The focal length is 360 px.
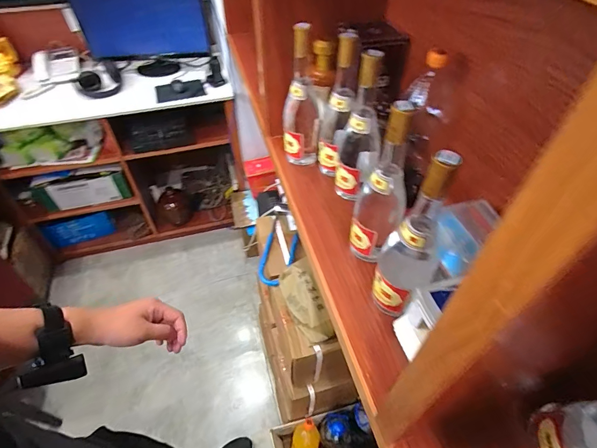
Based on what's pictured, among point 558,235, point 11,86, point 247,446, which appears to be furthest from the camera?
point 11,86

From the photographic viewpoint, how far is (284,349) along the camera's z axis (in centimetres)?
97.9

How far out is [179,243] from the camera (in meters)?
1.942

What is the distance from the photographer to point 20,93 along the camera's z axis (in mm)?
1540

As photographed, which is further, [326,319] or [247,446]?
[247,446]

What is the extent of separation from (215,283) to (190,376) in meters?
0.472

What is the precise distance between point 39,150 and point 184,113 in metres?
0.651

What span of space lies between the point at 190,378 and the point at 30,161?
116.7cm

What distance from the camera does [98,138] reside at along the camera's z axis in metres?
1.580

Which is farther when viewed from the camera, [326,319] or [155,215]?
[155,215]

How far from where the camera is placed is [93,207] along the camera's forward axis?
171.4 centimetres

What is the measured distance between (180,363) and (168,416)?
0.197m

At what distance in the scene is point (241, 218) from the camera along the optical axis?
67.58 inches

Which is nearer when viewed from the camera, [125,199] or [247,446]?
[247,446]

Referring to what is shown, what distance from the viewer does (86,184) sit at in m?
1.652

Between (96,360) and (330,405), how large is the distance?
1.004 metres

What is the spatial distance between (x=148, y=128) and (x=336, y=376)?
126.5 cm

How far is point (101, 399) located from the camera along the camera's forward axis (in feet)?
4.561

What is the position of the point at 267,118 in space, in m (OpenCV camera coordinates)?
(-0.073, -0.246, 0.830)

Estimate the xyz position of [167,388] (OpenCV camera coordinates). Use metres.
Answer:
(-0.523, 0.658, 1.421)

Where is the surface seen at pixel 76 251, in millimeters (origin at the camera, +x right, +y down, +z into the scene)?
(-1171, 146, 1874)

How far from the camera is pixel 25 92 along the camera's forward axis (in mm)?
1544

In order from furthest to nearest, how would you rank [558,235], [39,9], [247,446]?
[39,9], [247,446], [558,235]
